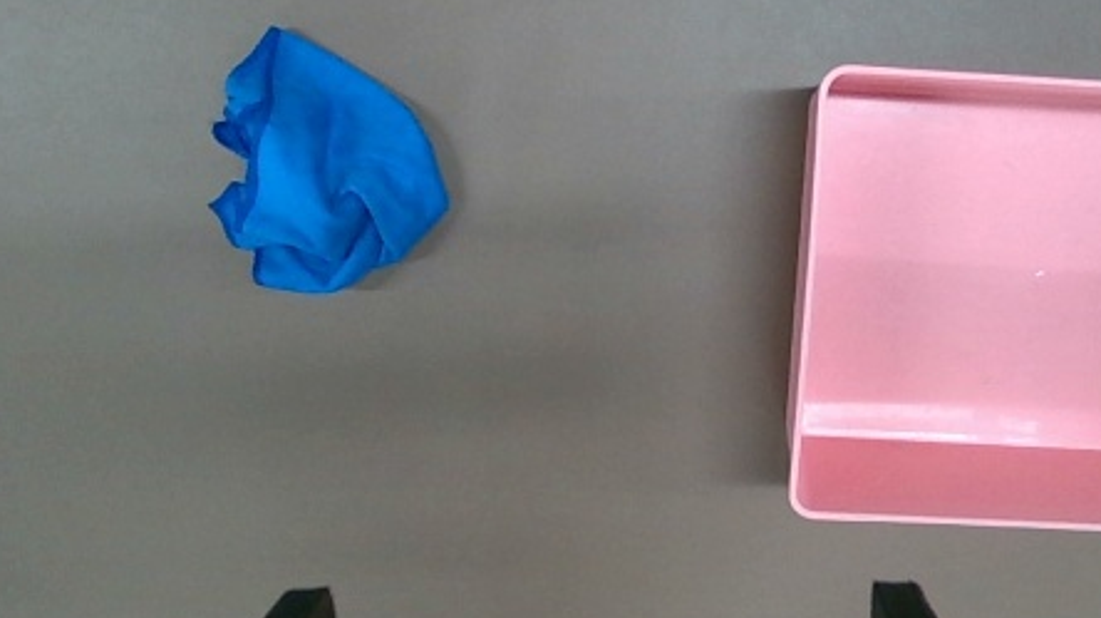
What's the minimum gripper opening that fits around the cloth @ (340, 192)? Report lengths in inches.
I'd estimate 5.5 inches.
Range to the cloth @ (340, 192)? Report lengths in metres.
0.546 metres, roughly.
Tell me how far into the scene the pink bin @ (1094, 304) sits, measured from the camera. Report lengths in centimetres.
Around 59.4 centimetres.
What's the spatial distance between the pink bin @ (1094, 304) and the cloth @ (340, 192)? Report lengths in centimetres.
Looks like 45.9 centimetres.
